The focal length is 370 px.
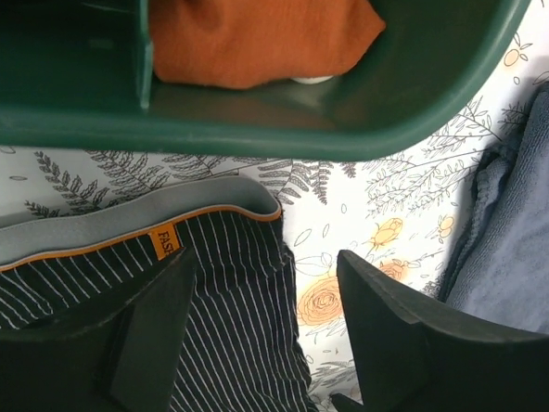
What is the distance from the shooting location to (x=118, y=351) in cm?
7.3

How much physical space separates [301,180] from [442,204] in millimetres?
99

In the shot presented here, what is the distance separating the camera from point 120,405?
2.91 inches

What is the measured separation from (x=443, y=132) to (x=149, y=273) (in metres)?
0.158

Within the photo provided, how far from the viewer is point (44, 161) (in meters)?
0.129

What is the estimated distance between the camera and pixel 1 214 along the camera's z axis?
0.437 feet

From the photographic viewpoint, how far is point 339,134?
67mm

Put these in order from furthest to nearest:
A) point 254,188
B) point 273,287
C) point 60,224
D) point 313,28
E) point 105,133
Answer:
point 273,287 > point 254,188 > point 60,224 > point 313,28 > point 105,133

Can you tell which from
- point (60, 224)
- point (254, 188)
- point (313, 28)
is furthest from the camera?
point (254, 188)

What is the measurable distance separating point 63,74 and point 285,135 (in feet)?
0.132

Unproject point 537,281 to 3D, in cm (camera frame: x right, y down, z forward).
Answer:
(20.7, 6.0, 28.6)

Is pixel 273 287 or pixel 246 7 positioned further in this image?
pixel 273 287

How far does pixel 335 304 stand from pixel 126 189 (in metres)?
0.148

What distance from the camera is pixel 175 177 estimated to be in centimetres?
15.0

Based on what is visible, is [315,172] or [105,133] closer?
[105,133]

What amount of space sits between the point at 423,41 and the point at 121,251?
130 mm

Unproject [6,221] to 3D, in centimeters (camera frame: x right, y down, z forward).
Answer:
(-10.2, 0.6, 13.5)

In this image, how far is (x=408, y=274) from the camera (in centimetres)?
24.2

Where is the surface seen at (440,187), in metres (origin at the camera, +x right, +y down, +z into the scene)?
(0.095, -0.010, 0.209)

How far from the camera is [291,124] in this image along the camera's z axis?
0.066 m

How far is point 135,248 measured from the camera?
0.151m

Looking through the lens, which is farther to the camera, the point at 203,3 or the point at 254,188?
the point at 254,188
